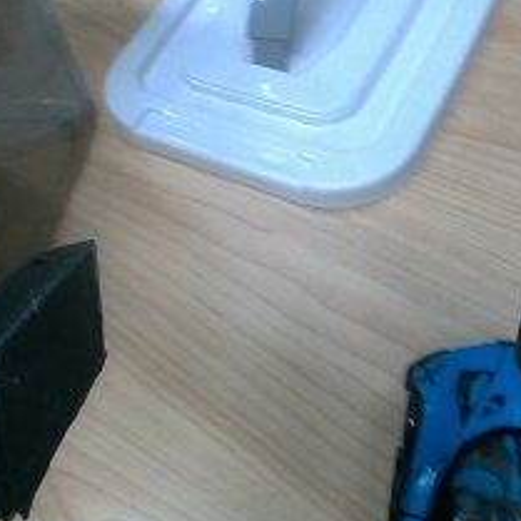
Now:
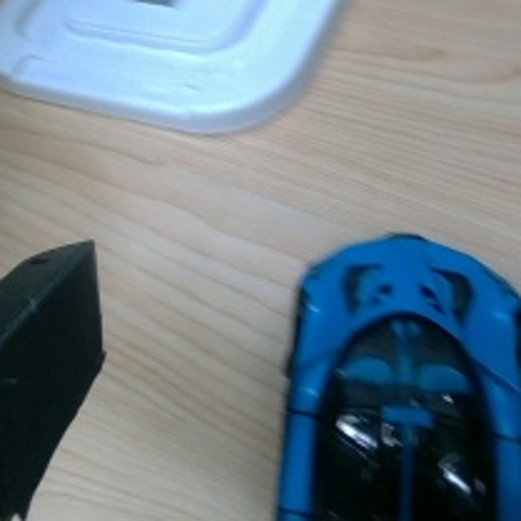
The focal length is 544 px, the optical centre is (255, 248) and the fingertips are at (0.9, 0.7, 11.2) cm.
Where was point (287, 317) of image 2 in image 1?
[394, 407]
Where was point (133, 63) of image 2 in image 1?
[249, 127]
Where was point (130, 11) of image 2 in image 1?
[247, 73]
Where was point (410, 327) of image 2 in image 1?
out of view
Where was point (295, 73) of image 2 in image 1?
[409, 156]
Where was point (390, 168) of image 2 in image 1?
[498, 263]
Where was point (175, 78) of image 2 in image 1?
[291, 148]
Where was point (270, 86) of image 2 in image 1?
[385, 167]
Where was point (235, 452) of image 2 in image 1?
out of view
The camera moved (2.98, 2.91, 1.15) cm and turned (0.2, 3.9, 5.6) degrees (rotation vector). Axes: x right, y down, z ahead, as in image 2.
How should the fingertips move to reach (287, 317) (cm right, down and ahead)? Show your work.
Same point in image 1: (394, 407)
Lens distortion: small
With the camera's turn undone = (394, 407) rotated by (-0.2, -3.9, -5.6) degrees = (370, 394)
Shift in x = 370 - 287 = 83 px
Pixels from centre = 370 - 255 = 115 px
Depth = (focal length * move right - pixels from centre * move ahead) / shift = (544 * 2.98 - 115 * 1.15) / 83 = (1621.12 - 132.25) / 83 = 1488.87 / 83 = 17.9 cm
Right of the camera = (x - centre x) * depth / focal length = (287 - 255) * 17.9 / 544 = 1.1 cm
Down from the camera = (y - centre y) * depth / focal length = (317 - 248) * 17.9 / 544 = 2.3 cm
Offset = (right, down, depth) - fingertips = (1.1, 2.3, 17.9) - (0.9, 0.7, 11.2) = (0.2, 1.6, 6.7) cm
Would the fingertips close on that exact spot? no
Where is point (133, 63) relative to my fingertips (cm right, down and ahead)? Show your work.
Same point in image 1: (249, 127)
Lens distortion: small
With the camera's turn undone = (249, 127) rotated by (-0.2, -3.9, -5.6) degrees = (200, 132)
Shift in y = 132 - 63 = 69 px
Pixels from centre = 132 - 248 = -116 px
Depth = (focal length * move down - pixels from centre * move ahead) / shift = (544 * 2.91 - (-116) * 1.15) / 69 = (1583.04 - (-133.4)) / 69 = 1716.44 / 69 = 24.9 cm
Right of the camera = (x - centre x) * depth / focal length = (133 - 255) * 24.9 / 544 = -5.6 cm
Down from the camera = (y - centre y) * depth / focal length = (63 - 248) * 24.9 / 544 = -8.5 cm
Offset = (right, down, depth) - fingertips = (-5.6, -8.5, 24.9) - (0.9, 0.7, 11.2) = (-6.5, -9.2, 13.7) cm
Would the fingertips close on that exact spot? no
